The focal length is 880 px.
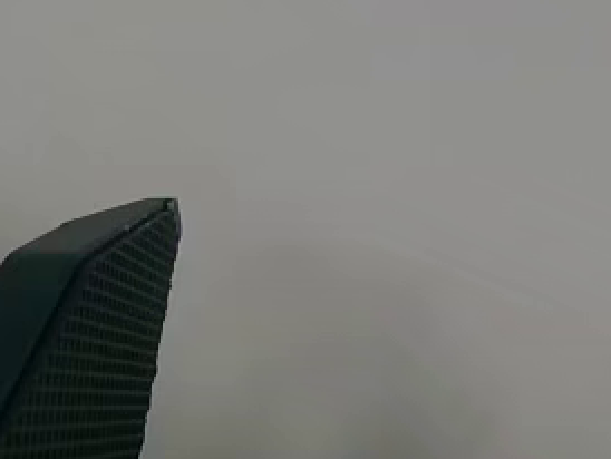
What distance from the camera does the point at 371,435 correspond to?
155 mm

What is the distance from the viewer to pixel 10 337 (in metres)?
0.07

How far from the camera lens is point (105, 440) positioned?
0.08 metres

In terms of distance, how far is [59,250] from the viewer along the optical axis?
8.1cm

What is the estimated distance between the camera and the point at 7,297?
0.245ft

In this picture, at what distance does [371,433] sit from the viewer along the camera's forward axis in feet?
0.51

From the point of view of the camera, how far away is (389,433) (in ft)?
0.51
